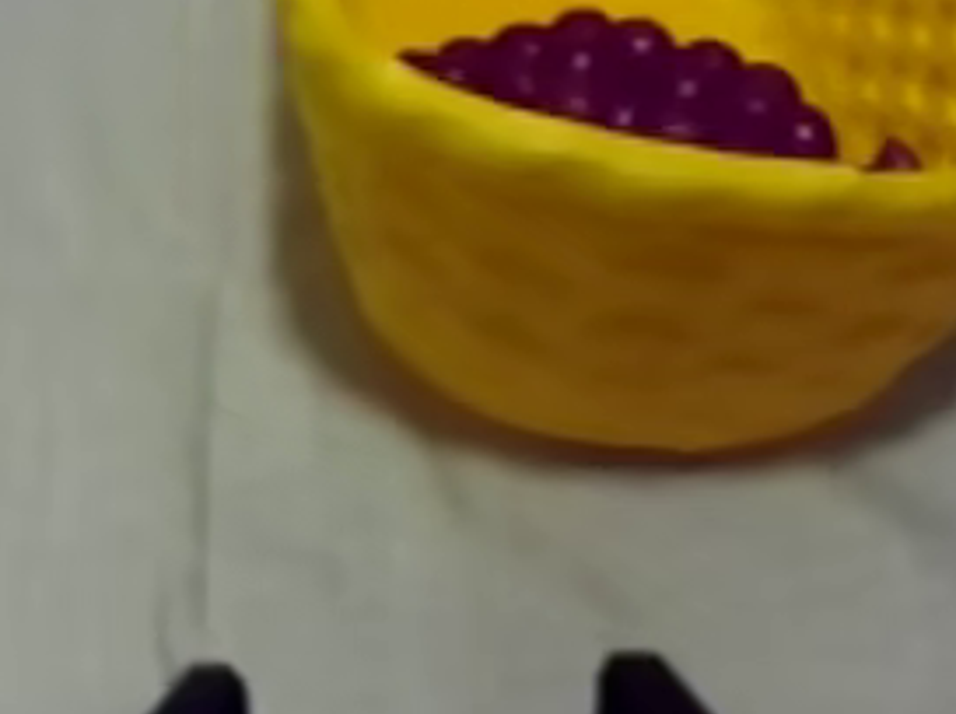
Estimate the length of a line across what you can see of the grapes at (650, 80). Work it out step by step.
Actual size ≈ 8.3 cm
Edges: (484, 39), (830, 125)
Size in pixels = √((830 - 484)² + (125 - 39)²) = 357 px
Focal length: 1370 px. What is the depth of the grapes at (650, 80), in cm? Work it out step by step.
Depth = focal length · actual size / size in pixels = 1370 · 8.3 / 357 = 31.9 cm
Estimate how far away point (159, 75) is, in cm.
34.1
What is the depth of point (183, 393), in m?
0.292
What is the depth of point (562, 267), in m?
0.231
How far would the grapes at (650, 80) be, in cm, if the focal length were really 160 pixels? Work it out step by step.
Depth = focal length · actual size / size in pixels = 160 · 8.3 / 357 = 3.7 cm
